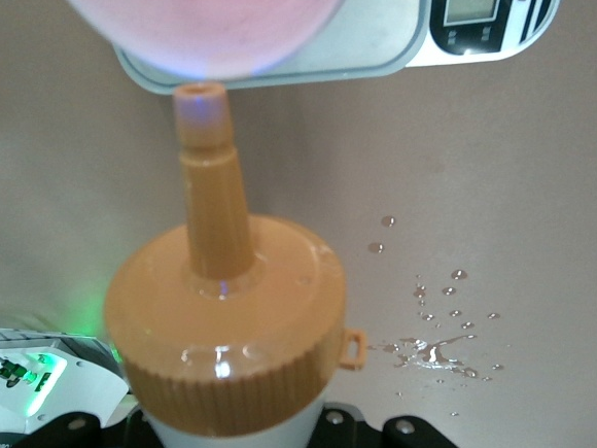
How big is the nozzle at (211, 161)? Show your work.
Actual size: about 4.4 cm
Opposite edges: (202, 84), (225, 280)
Size in the image = sqrt((225 - 202)^2 + (280 - 84)^2) = 197 px
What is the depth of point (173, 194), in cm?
31.3
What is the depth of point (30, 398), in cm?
53.0
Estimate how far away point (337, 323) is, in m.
0.09
